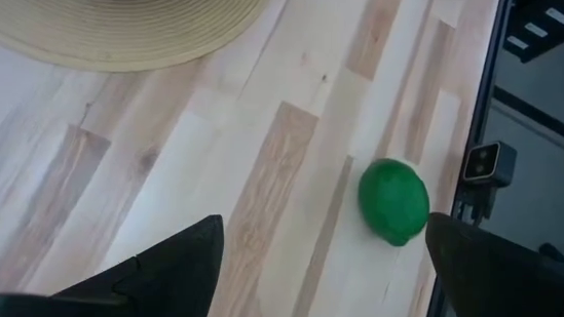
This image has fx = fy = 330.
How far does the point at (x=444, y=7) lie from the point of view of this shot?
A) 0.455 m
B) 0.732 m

A)

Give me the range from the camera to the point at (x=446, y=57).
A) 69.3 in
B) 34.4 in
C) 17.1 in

C)

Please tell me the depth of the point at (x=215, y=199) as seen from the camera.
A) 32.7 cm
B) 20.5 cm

A)

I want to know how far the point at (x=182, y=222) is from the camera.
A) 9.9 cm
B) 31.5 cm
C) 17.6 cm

B)

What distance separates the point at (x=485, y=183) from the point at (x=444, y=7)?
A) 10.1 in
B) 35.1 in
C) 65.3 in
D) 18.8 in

A)

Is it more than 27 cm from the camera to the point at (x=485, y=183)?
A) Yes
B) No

A)

